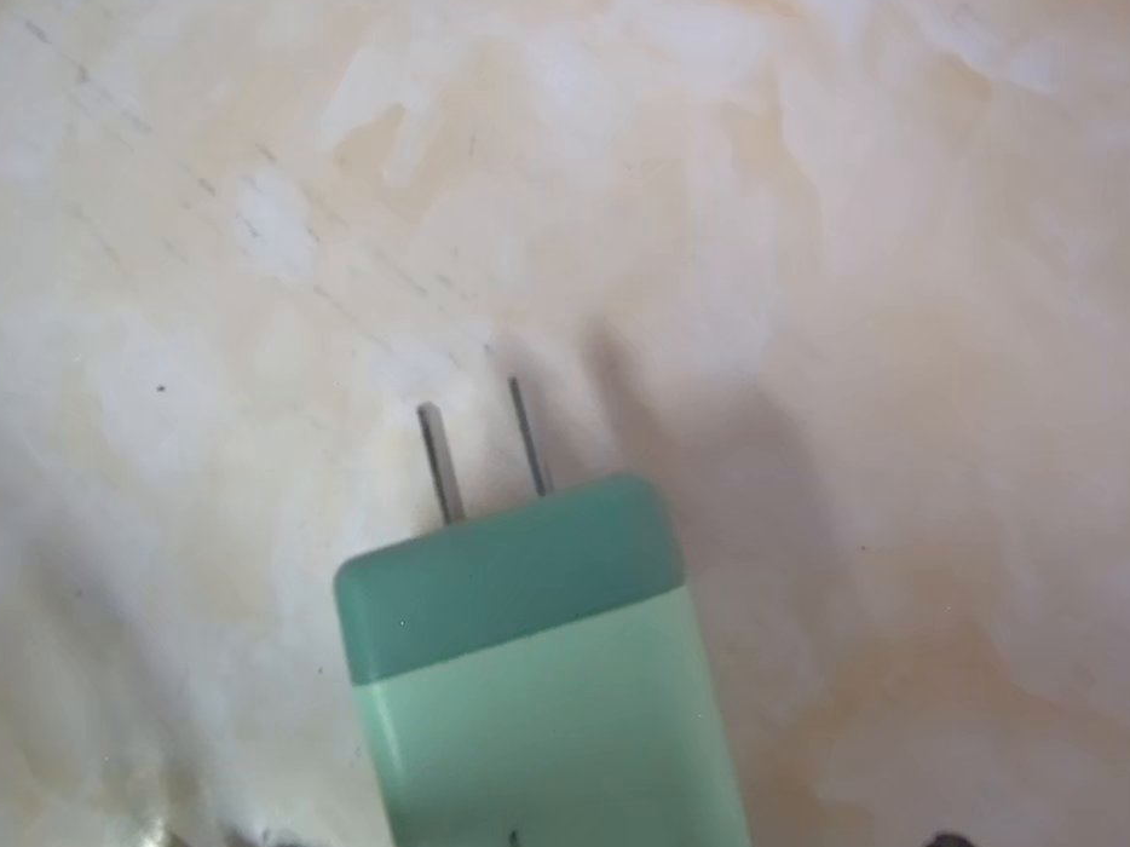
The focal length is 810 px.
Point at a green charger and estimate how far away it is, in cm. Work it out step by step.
Pixel: (525, 657)
Edges: (393, 840), (731, 756)
Apparent span = √((731 - 393)² + (840 - 756)²) = 348 px
Actual span ≈ 4.0 cm
Distance = focal length · actual span / apparent span = 810 · 4.0 / 348 = 9.3 cm
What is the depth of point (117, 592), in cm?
12.7
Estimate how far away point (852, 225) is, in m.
0.120
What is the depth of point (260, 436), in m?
0.127
